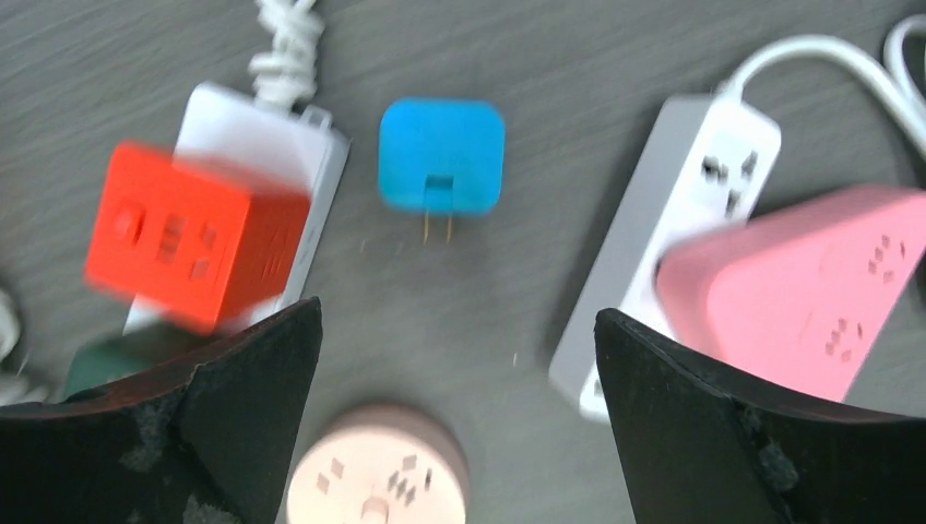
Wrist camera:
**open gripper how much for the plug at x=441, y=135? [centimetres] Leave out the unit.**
6.4

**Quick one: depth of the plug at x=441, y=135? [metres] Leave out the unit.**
0.243

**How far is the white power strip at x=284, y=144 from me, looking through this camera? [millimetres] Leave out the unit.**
234

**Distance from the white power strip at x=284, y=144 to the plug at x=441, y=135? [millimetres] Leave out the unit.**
78

